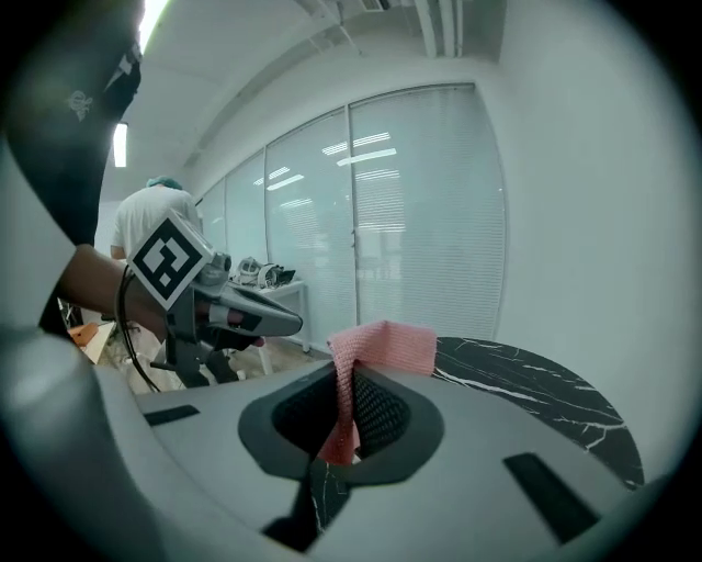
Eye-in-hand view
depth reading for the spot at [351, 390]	9.8 cm.
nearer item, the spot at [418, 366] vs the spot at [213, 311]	The spot at [418, 366].
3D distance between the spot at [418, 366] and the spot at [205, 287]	19.7 cm.
